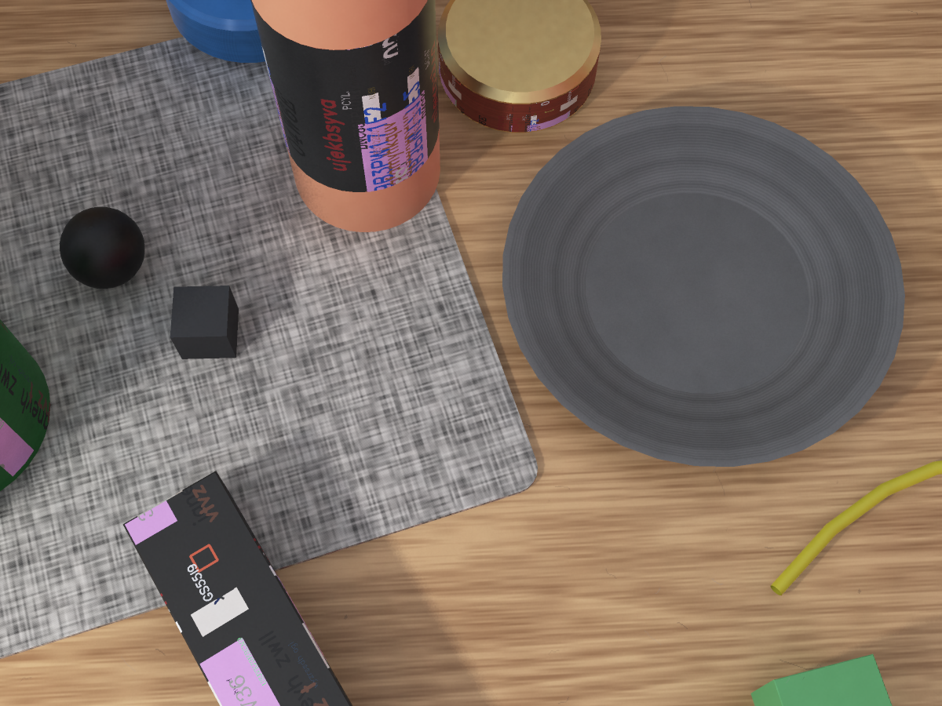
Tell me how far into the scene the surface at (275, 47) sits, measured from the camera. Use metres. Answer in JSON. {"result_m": 0.496}
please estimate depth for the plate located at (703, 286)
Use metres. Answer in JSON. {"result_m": 0.606}
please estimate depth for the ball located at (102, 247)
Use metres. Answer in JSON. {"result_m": 0.572}
